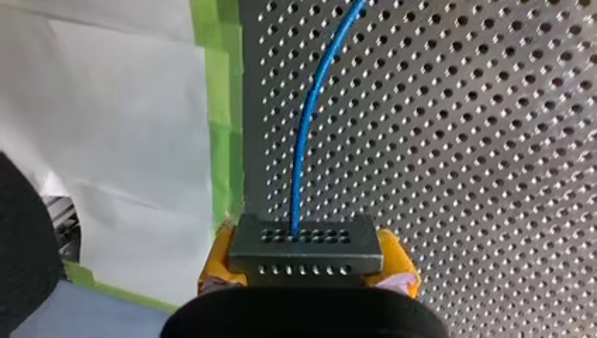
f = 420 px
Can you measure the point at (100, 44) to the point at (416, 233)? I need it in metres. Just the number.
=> 0.397
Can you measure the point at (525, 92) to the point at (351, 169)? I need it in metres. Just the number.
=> 0.172
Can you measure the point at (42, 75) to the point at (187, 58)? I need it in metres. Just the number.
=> 0.219
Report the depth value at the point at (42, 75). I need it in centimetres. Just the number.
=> 52.1
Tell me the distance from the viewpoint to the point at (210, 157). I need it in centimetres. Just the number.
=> 49.4
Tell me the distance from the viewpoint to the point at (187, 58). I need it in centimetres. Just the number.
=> 43.3
